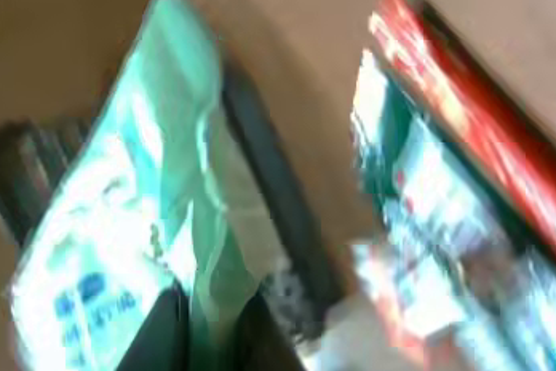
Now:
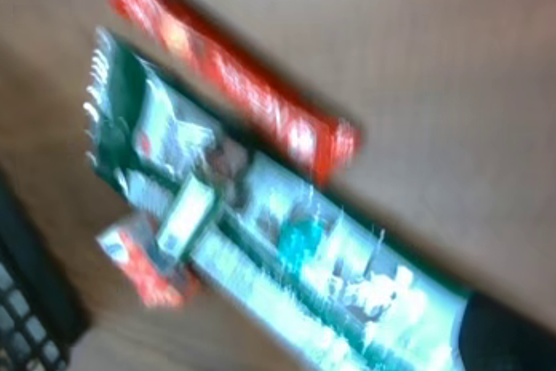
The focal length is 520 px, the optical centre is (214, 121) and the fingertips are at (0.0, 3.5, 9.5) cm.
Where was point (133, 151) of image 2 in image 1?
[391, 182]
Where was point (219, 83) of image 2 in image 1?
[494, 165]
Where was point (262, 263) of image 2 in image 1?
out of view
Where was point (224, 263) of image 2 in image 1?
[487, 354]
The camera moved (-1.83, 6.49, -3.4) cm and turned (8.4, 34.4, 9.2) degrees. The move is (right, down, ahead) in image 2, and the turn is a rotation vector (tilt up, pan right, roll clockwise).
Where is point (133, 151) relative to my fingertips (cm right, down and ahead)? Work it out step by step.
In image 1: (391, 182)
Lens distortion: small
Without the rotation = (391, 182) rotated by (-8.4, -34.4, -9.2) degrees = (84, 257)
Parallax in y = 257 − 151 = 106 px
Pixels from centre = 257 − 121 = 136 px
Depth = (focal length × move down − pixels from centre × move ahead) ÷ parallax = (520 × 6.49 − 136 × (-3.4)) ÷ 106 = (3374.8 − (-462.4)) ÷ 106 = 3837.2 ÷ 106 = 36.2 cm
Right of the camera = (x − centre x) × depth ÷ focal length = (133 − 214) × 36.2 ÷ 520 = -5.6 cm
Down from the camera = (y − centre y) × depth ÷ focal length = (151 − 121) × 36.2 ÷ 520 = 2.1 cm
From the fingertips = (right, down, depth) − fingertips = (-5.6, 2.1, 36.2) − (0.0, 3.5, 9.5) = (-5.6, -1.4, 26.7) cm
Between the fingers? no
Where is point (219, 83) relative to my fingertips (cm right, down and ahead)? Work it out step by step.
In image 1: (494, 165)
Lens distortion: small
Without the rotation = (494, 165) rotated by (-8.4, -34.4, -9.2) degrees = (170, 218)
Parallax in y = 218 − 83 = 135 px
Pixels from centre = 218 − 121 = 97 px
Depth = (focal length × move down − pixels from centre × move ahead) ÷ parallax = (520 × 6.49 − 97 × (-3.4)) ÷ 135 = (3374.8 − (-329.8)) ÷ 135 = 3704.6 ÷ 135 = 27.4 cm
Right of the camera = (x − centre x) × depth ÷ focal length = (219 − 214) × 27.4 ÷ 520 = 0.3 cm
Down from the camera = (y − centre y) × depth ÷ focal length = (83 − 121) × 27.4 ÷ 520 = -2.0 cm
From the fingertips = (right, down, depth) − fingertips = (0.3, -2.0, 27.4) − (0.0, 3.5, 9.5) = (0.3, -5.5, 17.9) cm
Between the fingers? no
